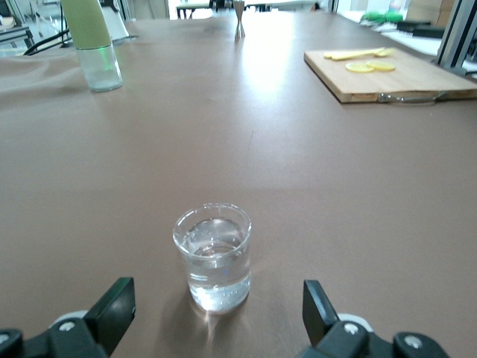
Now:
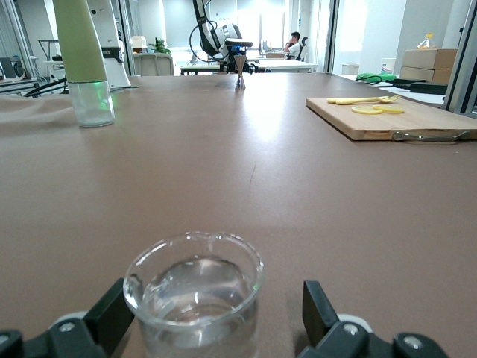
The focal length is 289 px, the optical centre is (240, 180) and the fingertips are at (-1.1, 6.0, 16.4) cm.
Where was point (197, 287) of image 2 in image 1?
[213, 235]
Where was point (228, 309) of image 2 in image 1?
[231, 248]
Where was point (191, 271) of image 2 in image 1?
[209, 226]
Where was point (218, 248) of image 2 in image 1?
[224, 212]
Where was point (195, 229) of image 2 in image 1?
[204, 194]
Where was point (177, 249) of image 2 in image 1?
[200, 214]
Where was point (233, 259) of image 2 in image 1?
[234, 220]
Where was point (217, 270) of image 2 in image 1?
[224, 225]
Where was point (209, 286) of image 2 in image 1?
[220, 234]
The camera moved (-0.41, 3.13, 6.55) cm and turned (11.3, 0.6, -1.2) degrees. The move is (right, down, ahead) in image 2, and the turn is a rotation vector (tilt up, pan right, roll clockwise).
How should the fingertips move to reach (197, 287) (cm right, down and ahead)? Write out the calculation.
Same point in image 1: (213, 235)
Lens distortion: small, but the point shifts too little to triangulate reliably
Depth ~ 16.3 cm
Right of the camera = (x - centre x) * depth / focal length = (197 - 240) * 16.3 / 289 = -2.4 cm
Down from the camera = (y - centre y) * depth / focal length = (287 - 180) * 16.3 / 289 = 6.0 cm
Offset = (right, down, depth) - fingertips = (-2.4, 6.0, 16.3) - (-1.1, 6.0, 16.4) = (-1.3, 0.0, -0.1) cm
Between the fingers? yes
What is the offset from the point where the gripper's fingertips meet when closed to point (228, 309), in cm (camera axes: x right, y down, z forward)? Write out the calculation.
Same point in image 1: (231, 248)
Lens distortion: small
Without the rotation = (231, 248) rotated by (-11.3, -0.6, 1.2) degrees = (225, 312)
Shift in x = 225 - 228 = -3 px, too small to triangulate
Depth ~ 15.7 cm
Right of the camera = (x - centre x) * depth / focal length = (228 - 240) * 15.7 / 289 = -0.7 cm
Down from the camera = (y - centre y) * depth / focal length = (309 - 180) * 15.7 / 289 = 7.0 cm
Offset = (right, down, depth) - fingertips = (-0.7, 7.0, 15.7) - (-1.1, 6.0, 16.4) = (0.4, 1.0, -0.7) cm
Between the fingers? yes
